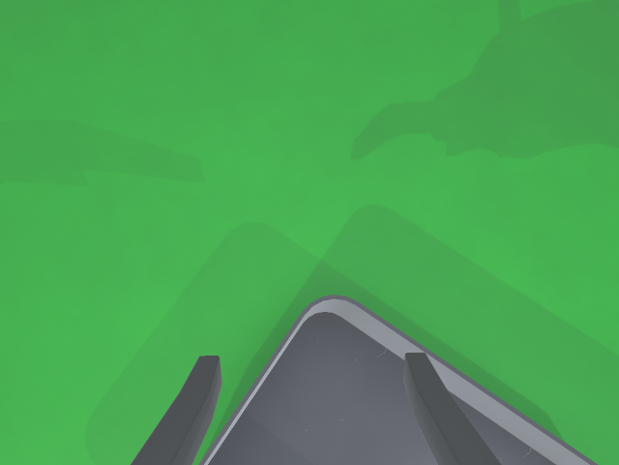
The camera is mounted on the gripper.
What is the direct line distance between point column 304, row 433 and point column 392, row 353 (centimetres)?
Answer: 8 cm
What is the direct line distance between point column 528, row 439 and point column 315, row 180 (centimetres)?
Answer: 22 cm
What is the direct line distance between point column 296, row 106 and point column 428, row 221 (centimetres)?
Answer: 14 cm
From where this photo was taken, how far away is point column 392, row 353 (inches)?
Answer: 12 in
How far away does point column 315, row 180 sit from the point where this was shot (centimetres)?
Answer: 34 cm
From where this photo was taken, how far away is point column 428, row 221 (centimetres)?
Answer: 33 cm
